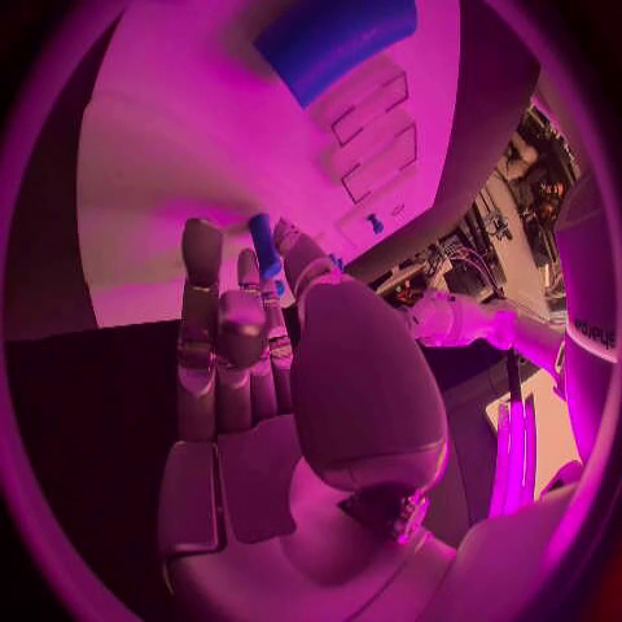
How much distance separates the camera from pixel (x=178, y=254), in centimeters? 11.4 cm
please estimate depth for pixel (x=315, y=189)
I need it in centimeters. 13.5 cm
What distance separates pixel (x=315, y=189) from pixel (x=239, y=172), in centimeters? 6.8 cm
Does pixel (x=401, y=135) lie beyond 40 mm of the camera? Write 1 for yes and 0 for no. 1
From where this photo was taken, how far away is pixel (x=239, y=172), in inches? 3.5 in
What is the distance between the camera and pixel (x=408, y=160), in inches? 4.5 in
